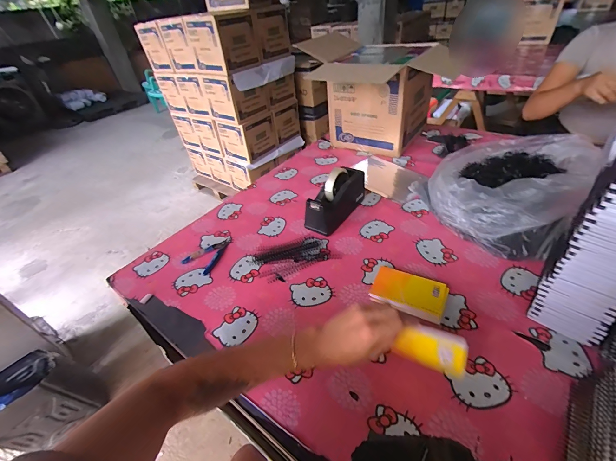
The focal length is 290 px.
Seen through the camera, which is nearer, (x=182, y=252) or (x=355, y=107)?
(x=182, y=252)

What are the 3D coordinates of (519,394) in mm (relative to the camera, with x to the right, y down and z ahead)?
(311, 243, 427)

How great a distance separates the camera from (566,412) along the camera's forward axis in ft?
1.32

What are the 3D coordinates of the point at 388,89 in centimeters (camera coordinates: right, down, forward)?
(25.5, -44.8, 91.9)

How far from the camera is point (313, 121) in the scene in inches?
104.05

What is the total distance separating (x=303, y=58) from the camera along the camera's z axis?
236.6 centimetres

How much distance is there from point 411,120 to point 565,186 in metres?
0.59

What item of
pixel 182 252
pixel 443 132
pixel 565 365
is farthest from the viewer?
pixel 443 132

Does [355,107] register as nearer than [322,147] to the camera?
Yes

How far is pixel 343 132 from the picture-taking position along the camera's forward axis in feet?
3.65

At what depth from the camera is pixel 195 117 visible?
243.2 cm

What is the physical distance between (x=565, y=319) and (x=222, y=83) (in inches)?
82.25

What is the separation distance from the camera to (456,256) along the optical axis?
64.9cm

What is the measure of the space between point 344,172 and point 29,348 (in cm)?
160.2

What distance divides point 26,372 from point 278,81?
224.3cm

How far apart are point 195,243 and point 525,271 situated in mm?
768

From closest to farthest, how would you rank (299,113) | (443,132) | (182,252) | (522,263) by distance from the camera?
(522,263), (182,252), (443,132), (299,113)

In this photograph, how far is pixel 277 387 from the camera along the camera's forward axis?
1.550 feet

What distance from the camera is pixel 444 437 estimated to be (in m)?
0.40

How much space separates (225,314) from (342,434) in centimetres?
30.6

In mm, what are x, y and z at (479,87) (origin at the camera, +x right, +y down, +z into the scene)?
(1134, -943, 1914)

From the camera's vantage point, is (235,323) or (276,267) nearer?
(235,323)

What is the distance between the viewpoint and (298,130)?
2613mm
